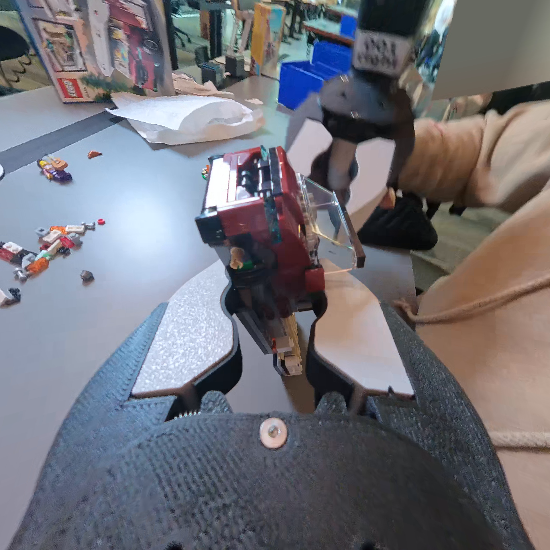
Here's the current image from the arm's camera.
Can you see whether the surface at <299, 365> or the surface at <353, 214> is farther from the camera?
surface at <299, 365>
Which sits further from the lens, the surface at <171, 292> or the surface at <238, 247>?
surface at <171, 292>
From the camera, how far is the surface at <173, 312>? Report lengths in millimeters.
87
